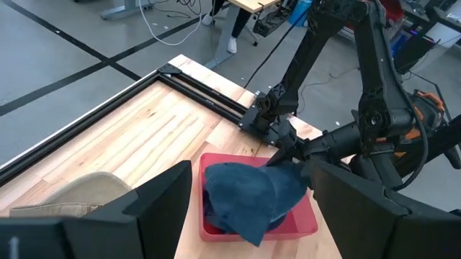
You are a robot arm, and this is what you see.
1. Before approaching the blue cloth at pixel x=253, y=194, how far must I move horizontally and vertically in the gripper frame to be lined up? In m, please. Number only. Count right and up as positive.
0.028, -0.201
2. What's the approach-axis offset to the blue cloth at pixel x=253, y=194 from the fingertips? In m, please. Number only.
0.269
